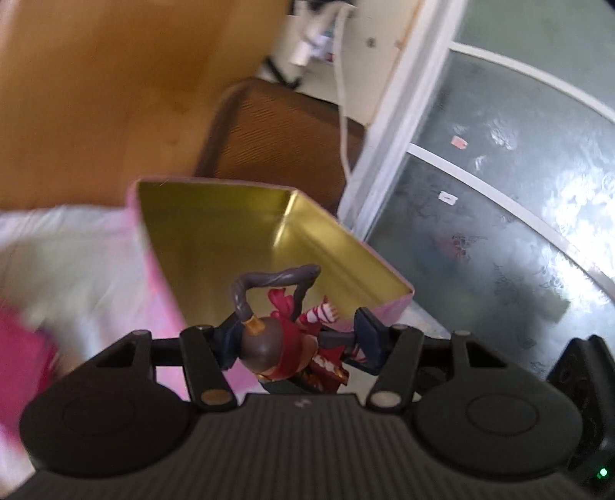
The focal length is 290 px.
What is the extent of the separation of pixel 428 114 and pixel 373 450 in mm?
647

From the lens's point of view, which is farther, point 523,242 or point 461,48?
point 461,48

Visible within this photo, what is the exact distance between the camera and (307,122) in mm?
496

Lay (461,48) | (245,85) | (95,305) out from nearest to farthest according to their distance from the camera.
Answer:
(95,305) → (245,85) → (461,48)

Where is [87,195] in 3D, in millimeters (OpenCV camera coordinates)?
(-334, -82, 352)

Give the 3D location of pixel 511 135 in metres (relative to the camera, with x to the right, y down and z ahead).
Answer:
(0.398, -0.212, 0.404)

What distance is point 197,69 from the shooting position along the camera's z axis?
0.341m

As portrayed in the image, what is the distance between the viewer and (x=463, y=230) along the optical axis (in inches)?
19.63

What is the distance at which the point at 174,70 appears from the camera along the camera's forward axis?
0.322 m

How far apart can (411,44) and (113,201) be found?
2.323 ft

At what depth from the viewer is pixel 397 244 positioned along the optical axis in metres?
0.619

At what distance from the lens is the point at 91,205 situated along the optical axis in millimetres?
356

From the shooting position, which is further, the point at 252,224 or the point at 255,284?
the point at 252,224

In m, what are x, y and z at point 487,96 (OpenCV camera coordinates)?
(0.375, -0.304, 0.427)

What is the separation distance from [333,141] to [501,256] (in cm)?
40.6

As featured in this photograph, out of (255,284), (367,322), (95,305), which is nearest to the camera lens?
(367,322)

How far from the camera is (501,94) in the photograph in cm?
40.2

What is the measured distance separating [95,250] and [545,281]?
69.9 cm

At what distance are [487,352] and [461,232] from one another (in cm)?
50.2

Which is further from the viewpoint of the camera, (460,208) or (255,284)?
(460,208)

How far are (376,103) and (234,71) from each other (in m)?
0.369

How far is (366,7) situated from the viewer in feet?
1.392

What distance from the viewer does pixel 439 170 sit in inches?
20.84
